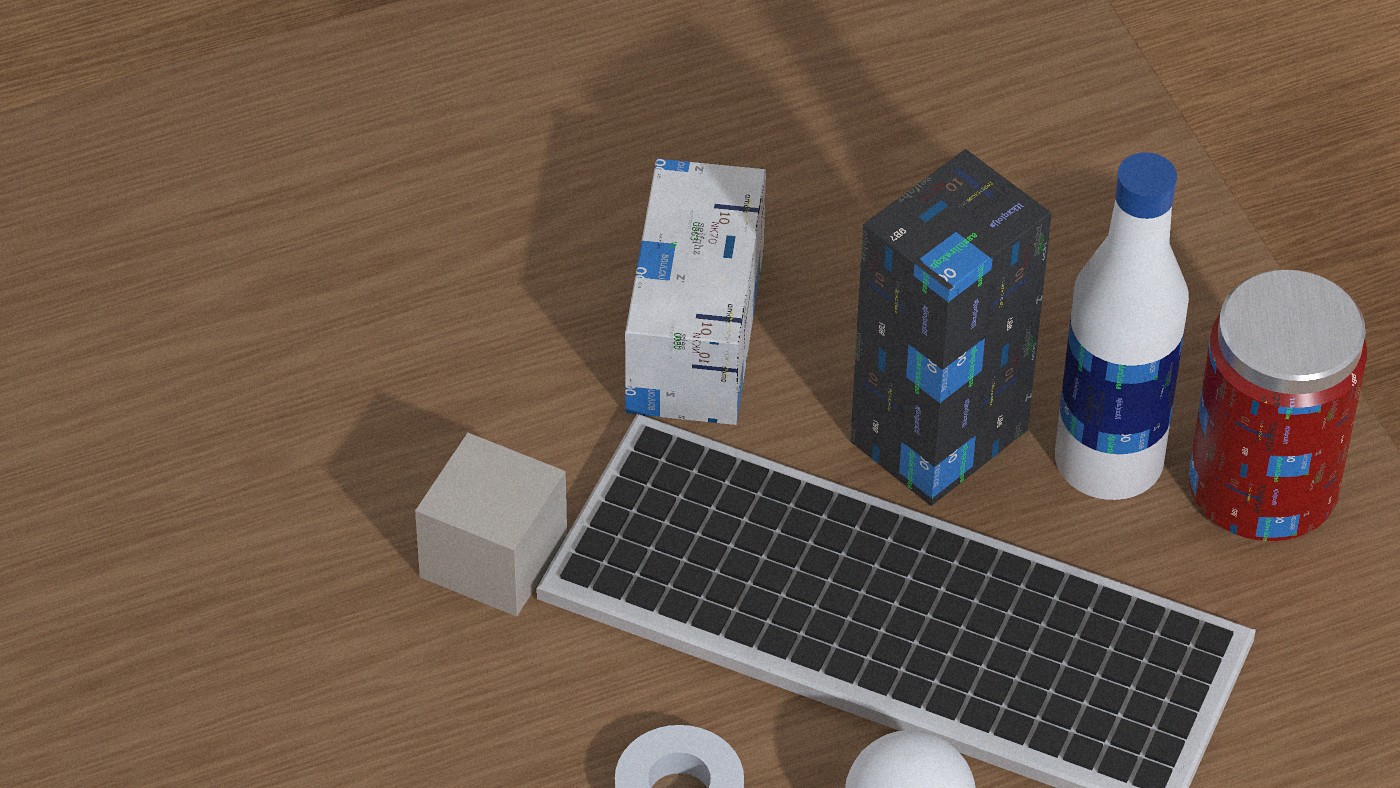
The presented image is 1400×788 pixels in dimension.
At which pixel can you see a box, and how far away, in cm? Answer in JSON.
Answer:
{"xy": [695, 291], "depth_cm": 233.1}

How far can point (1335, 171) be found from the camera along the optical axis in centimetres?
364.2

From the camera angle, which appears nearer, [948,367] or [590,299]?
[948,367]

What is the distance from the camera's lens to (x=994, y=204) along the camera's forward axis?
2.223 meters

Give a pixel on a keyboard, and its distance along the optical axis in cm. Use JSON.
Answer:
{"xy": [896, 615], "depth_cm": 226.1}

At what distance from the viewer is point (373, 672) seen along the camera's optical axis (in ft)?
7.402

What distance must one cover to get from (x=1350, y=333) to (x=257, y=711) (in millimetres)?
602

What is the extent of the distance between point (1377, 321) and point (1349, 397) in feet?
4.342

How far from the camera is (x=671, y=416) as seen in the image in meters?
2.364

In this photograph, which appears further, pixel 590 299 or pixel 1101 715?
pixel 590 299

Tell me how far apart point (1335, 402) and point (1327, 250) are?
1380 millimetres

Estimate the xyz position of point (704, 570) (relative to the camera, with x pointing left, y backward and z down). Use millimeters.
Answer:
(-2, -2279, 94)

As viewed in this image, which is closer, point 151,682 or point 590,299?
point 151,682

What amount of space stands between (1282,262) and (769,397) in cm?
128.7

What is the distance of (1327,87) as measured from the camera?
3.704 metres

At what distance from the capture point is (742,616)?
2260 mm

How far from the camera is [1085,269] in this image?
223.8cm

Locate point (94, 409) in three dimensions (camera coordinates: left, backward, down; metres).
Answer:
(0.334, -2.366, 0.009)

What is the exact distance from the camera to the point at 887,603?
7.435ft
